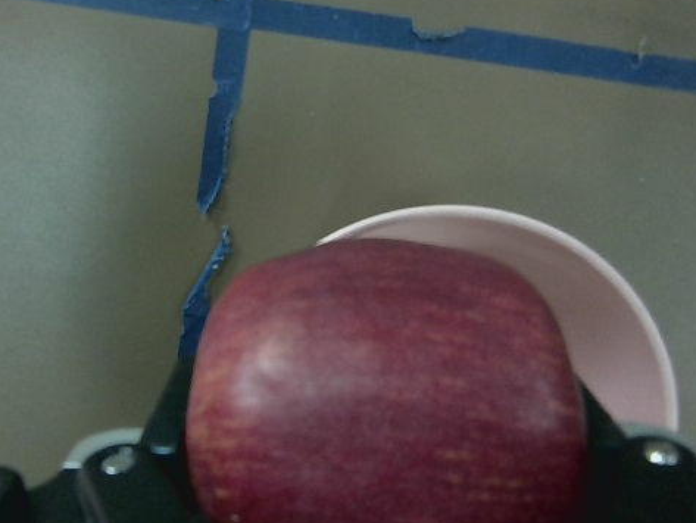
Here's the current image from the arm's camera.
Question: How much farther from the camera is the surface at (236, 115) than the surface at (411, 330)?
A) 5.1 cm
B) 2.8 cm
C) 17.0 cm
D) 9.3 cm
Answer: D) 9.3 cm

Question: Range to the surface at (459, 492)?
A) 3.2 cm
B) 6.0 cm
C) 11.1 cm
Answer: C) 11.1 cm

Question: What is the depth value of the surface at (487, 184)?
A) 22.0 cm
B) 10.7 cm
Answer: A) 22.0 cm

Question: Could you estimate how far the surface at (8, 274) is from the camera?
A) 46.5 cm
B) 21.9 cm
Answer: B) 21.9 cm

Question: Compute the depth of the surface at (581, 193) in camera coordinates.
A) 5.0 cm
B) 2.4 cm
C) 10.5 cm
D) 22.2 cm
Answer: D) 22.2 cm

Question: Is the surface at (68, 261) less than 50 cm out from the lens?
A) No
B) Yes
Answer: B) Yes

